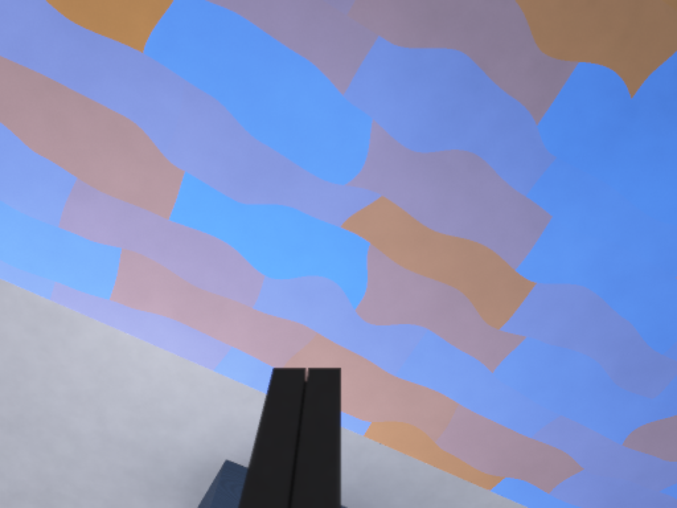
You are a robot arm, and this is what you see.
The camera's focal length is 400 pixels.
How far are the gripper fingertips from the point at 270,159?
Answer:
5.0 inches
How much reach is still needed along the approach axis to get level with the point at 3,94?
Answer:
4.5 inches
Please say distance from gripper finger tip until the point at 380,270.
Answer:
4.6 inches
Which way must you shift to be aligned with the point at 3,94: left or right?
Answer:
left
